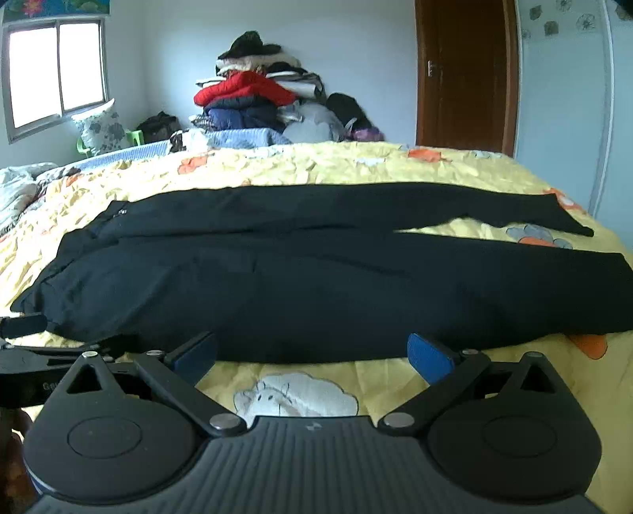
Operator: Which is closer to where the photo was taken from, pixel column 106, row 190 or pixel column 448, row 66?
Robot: pixel column 106, row 190
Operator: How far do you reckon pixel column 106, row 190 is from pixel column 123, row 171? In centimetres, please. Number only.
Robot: 15.1
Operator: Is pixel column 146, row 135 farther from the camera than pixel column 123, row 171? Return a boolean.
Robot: True
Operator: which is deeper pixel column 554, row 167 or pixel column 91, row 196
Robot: pixel column 554, row 167
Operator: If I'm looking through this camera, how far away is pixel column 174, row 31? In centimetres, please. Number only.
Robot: 177.0
